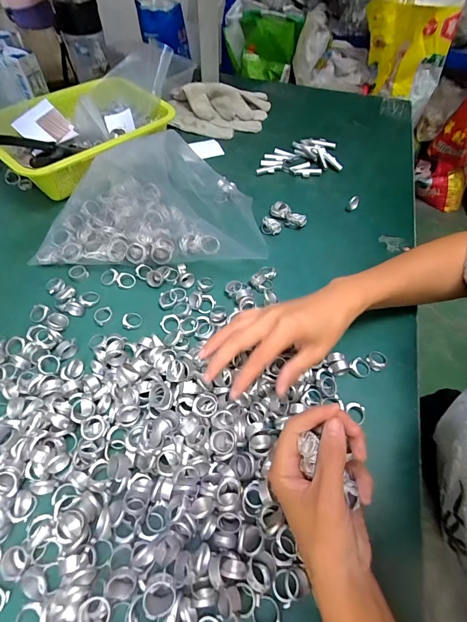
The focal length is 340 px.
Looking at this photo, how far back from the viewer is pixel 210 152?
628 millimetres

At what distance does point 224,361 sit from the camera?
312mm

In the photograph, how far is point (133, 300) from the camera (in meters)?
0.438

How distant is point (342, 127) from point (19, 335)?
25.97 inches

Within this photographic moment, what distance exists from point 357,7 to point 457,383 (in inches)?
59.00

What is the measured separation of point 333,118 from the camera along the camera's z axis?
26.76 inches

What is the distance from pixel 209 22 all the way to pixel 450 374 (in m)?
1.198

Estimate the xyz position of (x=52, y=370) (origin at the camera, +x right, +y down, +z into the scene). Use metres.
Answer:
(-0.195, 0.064, 0.385)

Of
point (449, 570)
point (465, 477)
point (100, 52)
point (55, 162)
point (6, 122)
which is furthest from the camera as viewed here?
point (100, 52)

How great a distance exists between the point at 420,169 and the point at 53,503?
1.820m

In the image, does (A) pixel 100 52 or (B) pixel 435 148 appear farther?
(B) pixel 435 148

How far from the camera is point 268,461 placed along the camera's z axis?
315mm

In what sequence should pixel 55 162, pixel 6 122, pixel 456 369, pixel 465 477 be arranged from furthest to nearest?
1. pixel 456 369
2. pixel 6 122
3. pixel 55 162
4. pixel 465 477

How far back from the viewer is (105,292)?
0.443m

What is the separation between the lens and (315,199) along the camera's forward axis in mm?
544

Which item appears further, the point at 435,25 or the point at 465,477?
the point at 435,25

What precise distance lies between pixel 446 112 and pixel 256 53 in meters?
0.876

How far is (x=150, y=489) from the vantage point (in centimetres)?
31.2

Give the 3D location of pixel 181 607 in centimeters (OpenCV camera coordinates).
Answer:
(-3.8, 22.1, 26.9)

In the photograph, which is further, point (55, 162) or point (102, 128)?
point (102, 128)

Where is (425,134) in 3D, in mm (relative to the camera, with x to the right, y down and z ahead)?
(881, -810, 1504)

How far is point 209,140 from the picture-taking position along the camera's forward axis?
64.3cm

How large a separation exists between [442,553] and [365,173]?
55.1 cm
